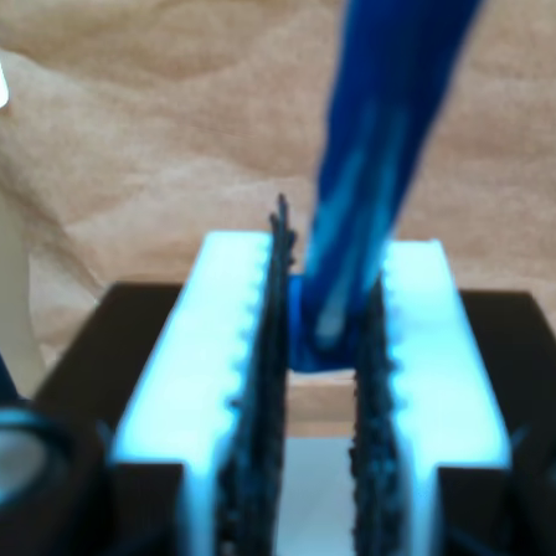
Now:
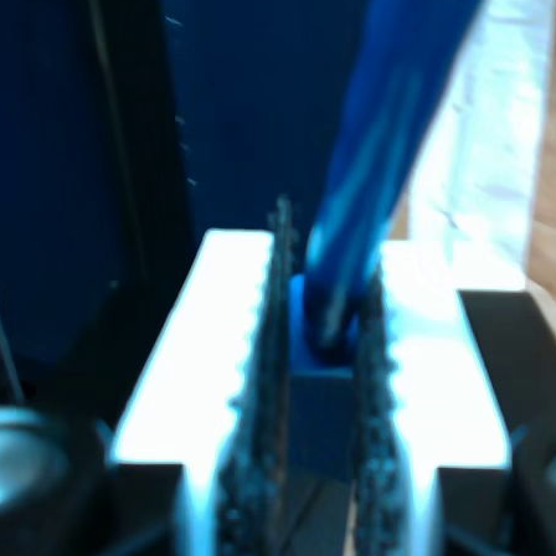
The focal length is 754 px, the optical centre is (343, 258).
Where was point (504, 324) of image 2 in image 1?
on the gripper
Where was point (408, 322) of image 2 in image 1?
moved
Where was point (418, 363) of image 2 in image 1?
moved
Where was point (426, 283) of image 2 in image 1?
moved
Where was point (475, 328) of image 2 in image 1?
on the gripper
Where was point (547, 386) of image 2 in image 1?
on the gripper
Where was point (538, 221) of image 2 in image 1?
out of view
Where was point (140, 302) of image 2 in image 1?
on the gripper
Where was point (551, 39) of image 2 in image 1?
out of view
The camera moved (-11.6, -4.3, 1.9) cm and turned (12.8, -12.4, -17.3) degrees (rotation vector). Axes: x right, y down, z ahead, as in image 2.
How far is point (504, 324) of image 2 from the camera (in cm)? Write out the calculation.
In image 1: it moves with the camera, so can't triangulate
Estimated depth ≈ 8.8 cm
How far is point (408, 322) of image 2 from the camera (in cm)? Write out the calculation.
In image 1: it moved, so can't triangulate
Estimated depth ≈ 8.6 cm
